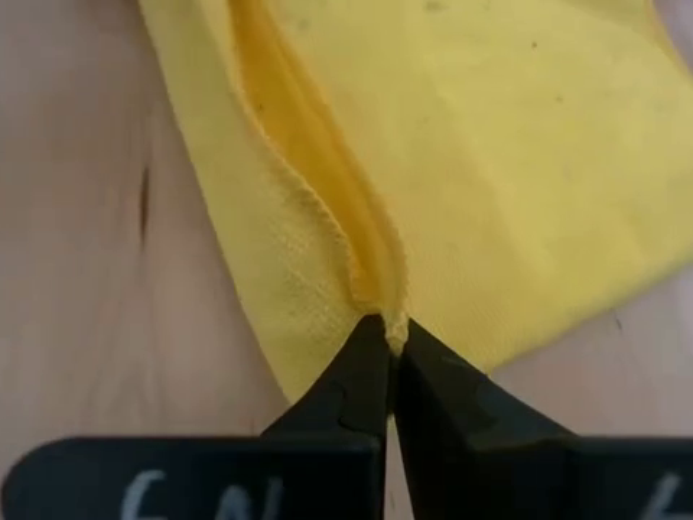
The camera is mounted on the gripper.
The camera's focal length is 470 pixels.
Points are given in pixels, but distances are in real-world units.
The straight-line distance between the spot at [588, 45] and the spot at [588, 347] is 145 mm.
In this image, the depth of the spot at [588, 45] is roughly 219 mm.
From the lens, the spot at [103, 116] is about 155 mm away.
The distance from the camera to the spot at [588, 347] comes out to 172 mm.
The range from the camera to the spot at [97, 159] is 150 mm.
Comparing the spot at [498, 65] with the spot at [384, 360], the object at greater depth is the spot at [498, 65].
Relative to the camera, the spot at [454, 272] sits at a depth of 164 mm.
